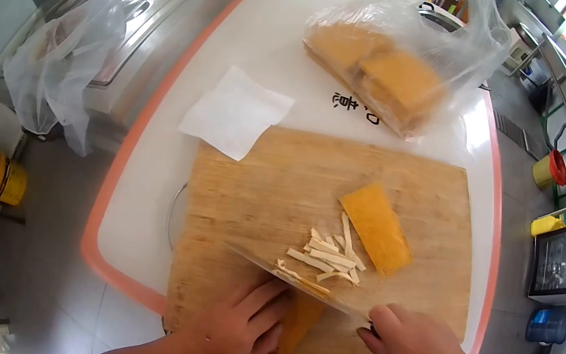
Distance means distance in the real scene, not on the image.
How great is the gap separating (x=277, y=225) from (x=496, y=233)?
0.453 metres

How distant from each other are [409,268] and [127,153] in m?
0.510

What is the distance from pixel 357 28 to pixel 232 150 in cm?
26.5

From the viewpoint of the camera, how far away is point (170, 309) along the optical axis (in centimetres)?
29.3

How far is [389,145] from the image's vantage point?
0.411 meters

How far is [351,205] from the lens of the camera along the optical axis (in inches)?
13.86

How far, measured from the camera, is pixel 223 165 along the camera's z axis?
369mm

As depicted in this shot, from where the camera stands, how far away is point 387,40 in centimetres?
30.4

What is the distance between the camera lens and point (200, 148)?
1.228ft

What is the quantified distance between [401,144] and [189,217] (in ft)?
1.230

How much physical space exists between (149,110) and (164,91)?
2.01 inches

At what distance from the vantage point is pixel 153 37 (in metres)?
0.443

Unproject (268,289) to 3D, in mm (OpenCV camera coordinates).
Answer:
(-17, 130, 274)

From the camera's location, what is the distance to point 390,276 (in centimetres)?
32.2

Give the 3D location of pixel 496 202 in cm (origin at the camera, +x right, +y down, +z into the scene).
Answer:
(47.0, 4.8, 40.7)

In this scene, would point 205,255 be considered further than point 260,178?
No

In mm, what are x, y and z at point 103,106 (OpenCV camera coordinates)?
(-328, -133, 363)

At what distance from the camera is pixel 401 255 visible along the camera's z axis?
0.325 metres

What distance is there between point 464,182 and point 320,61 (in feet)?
1.210
